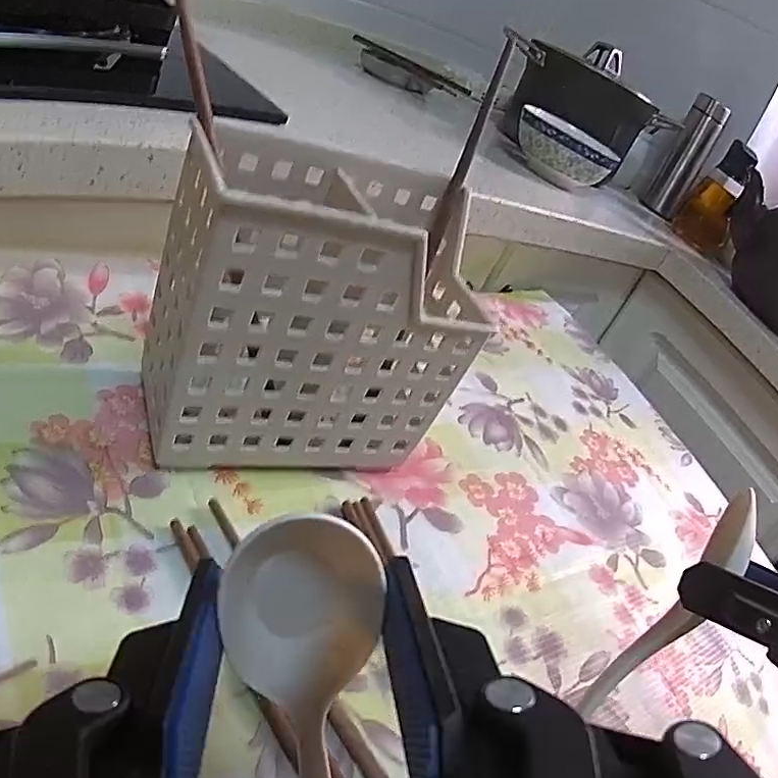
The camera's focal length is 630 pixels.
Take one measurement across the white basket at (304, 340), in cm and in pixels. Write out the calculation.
Real span ≈ 15.8 cm
Edge pixels: (291, 467), (355, 159)
Span in the image = √((355 − 291)² + (467 − 159)²) = 315 px
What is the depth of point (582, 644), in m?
0.31
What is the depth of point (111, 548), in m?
0.26
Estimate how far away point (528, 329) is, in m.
0.56
